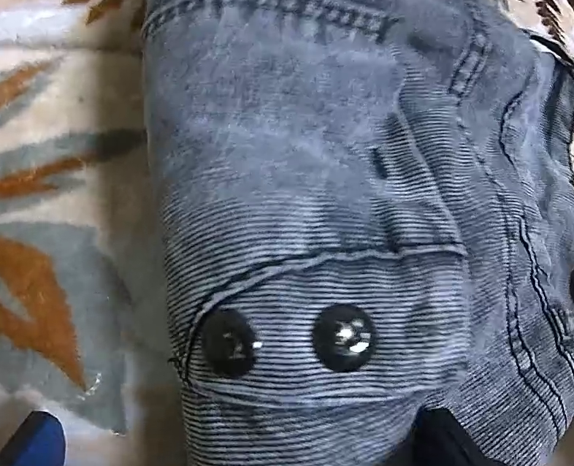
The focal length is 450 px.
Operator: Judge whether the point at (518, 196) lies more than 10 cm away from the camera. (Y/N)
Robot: Y
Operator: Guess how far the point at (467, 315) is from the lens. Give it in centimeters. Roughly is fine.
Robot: 11 cm
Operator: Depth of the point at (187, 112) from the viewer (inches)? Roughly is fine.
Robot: 4 in
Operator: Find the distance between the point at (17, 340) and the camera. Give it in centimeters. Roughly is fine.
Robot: 11 cm
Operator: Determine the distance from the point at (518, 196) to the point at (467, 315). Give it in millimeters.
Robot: 78 mm
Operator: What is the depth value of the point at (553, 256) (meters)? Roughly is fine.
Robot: 0.16 m
